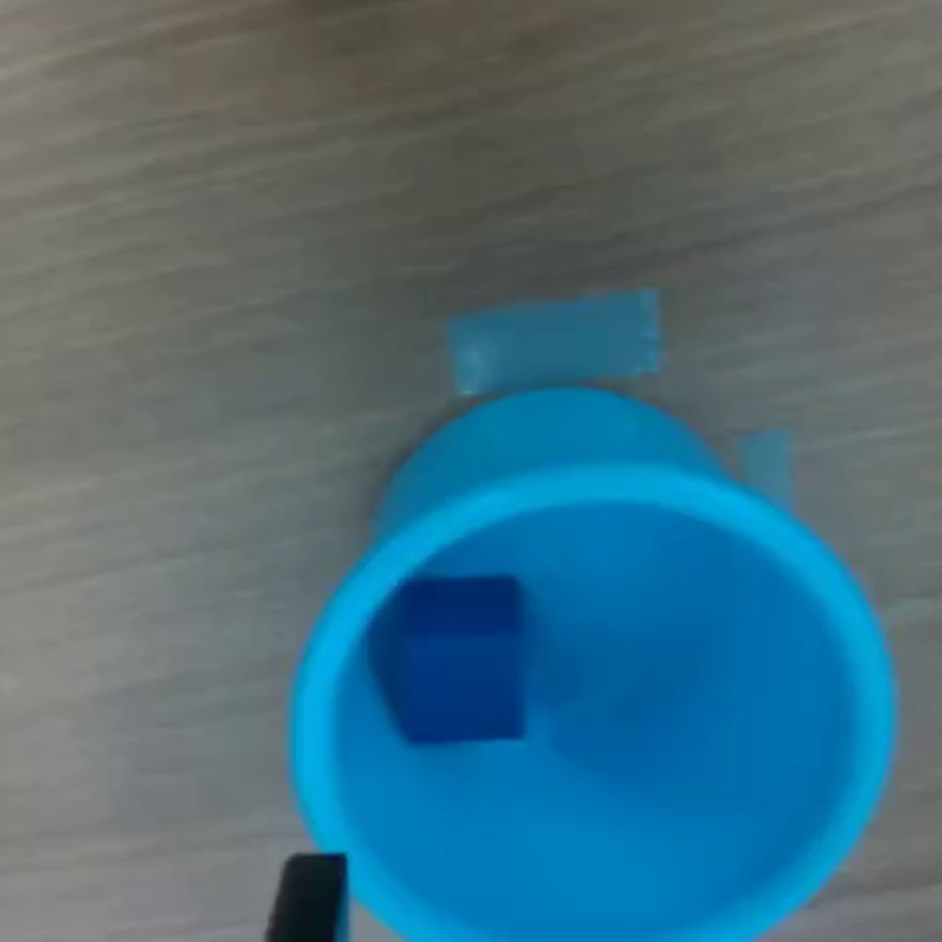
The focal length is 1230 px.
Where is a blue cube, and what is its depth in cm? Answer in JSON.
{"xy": [448, 637], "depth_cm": 25.1}
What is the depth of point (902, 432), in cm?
26.6
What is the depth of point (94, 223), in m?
0.252
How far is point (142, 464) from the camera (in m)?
0.269
